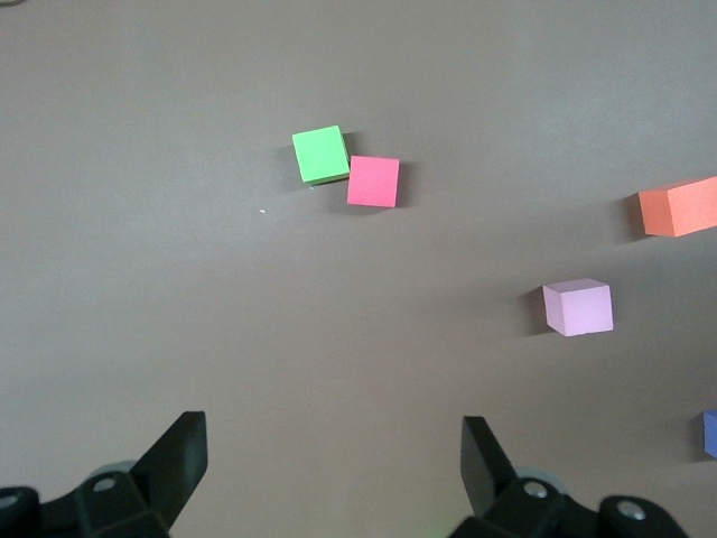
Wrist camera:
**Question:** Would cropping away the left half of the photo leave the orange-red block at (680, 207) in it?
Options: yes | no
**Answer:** yes

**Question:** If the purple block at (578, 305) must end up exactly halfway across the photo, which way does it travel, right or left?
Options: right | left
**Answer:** left

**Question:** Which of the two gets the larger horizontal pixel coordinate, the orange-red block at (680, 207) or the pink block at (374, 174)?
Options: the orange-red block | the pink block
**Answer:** the orange-red block

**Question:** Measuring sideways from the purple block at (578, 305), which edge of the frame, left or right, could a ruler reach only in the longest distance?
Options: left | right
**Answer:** left

